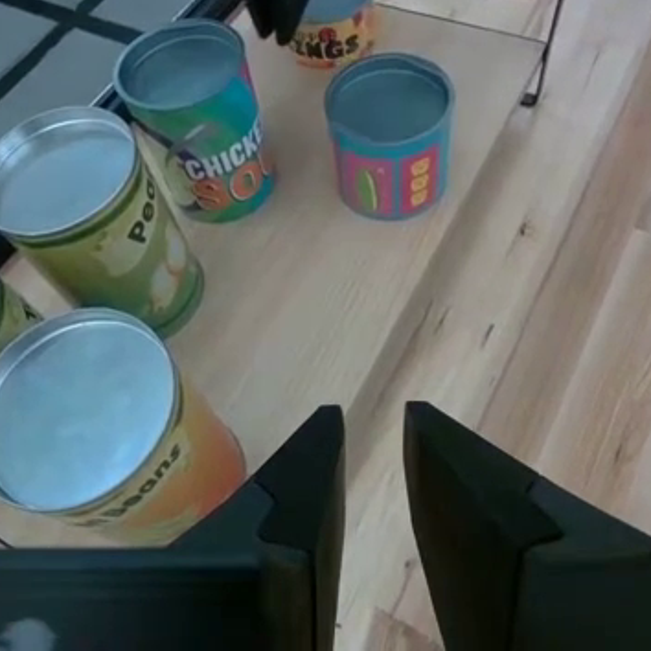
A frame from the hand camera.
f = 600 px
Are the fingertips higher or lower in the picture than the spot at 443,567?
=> higher
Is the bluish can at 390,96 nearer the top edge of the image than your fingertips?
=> yes
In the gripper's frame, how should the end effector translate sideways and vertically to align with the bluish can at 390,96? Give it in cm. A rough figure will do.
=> right: 3 and up: 6
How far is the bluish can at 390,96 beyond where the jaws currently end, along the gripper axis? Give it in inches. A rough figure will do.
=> 9
